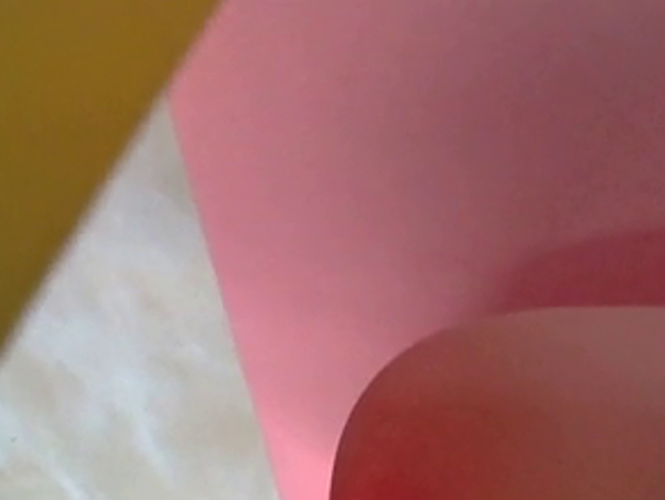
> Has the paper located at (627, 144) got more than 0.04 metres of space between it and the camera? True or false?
true
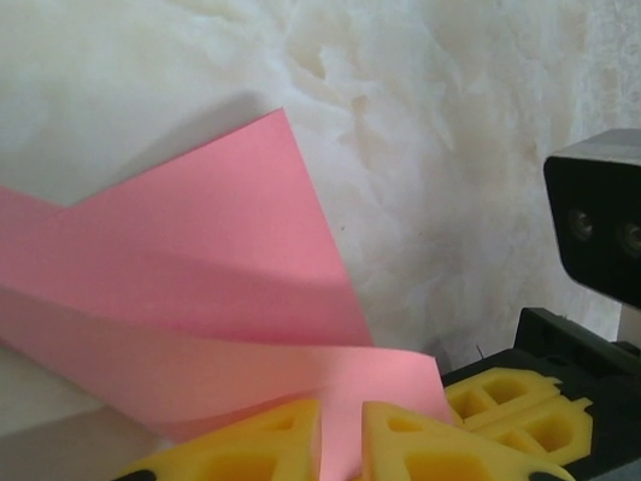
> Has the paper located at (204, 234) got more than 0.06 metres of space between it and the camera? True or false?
true
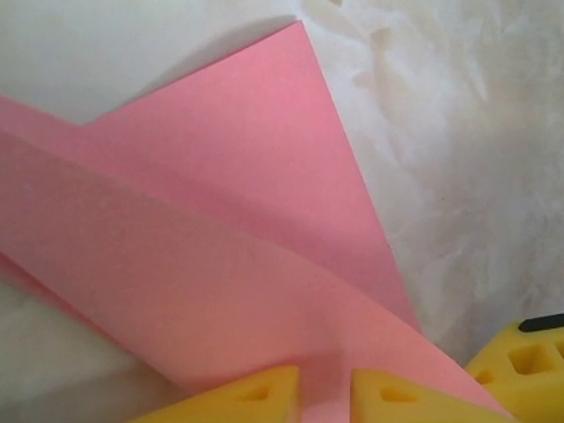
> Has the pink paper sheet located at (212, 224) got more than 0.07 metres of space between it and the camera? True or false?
true
